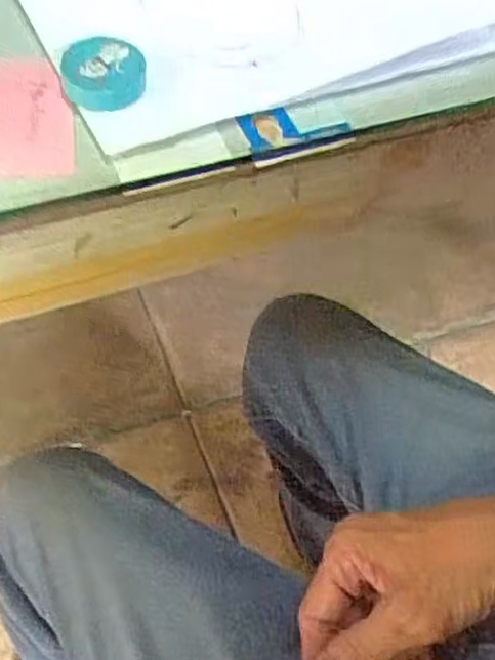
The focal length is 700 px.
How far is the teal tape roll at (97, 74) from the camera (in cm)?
32.0
